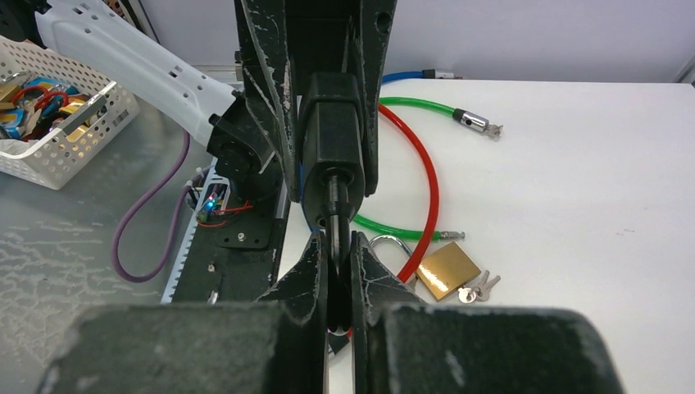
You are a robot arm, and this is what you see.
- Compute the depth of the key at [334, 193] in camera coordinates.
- 0.130 metres.
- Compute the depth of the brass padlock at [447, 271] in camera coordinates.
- 0.423 metres.
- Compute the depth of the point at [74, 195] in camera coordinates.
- 0.518 metres.
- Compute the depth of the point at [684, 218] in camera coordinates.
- 0.476 metres.
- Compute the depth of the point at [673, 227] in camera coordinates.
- 0.469 metres.
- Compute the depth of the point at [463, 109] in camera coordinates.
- 0.616 metres.
